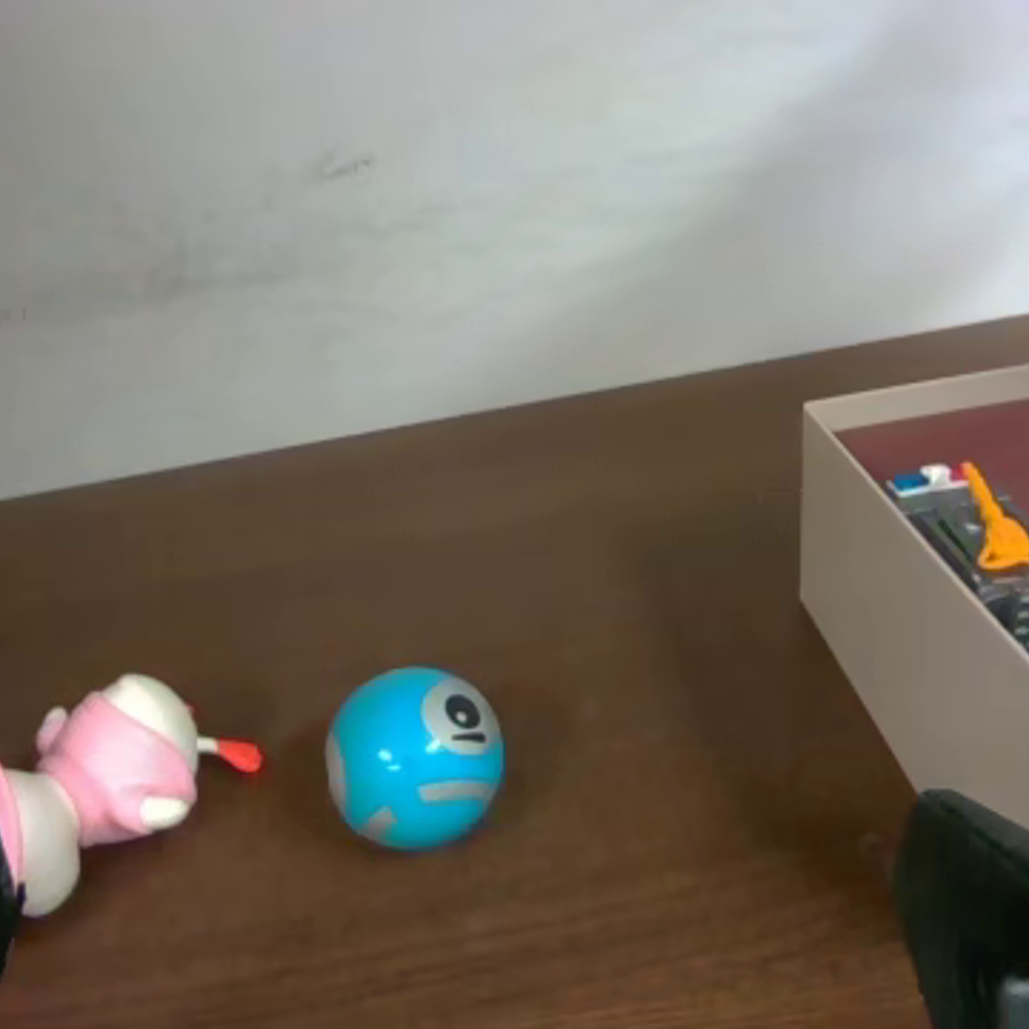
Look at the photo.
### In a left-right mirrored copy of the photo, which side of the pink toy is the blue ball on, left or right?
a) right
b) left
b

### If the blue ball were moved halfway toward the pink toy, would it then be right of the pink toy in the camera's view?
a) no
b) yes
b

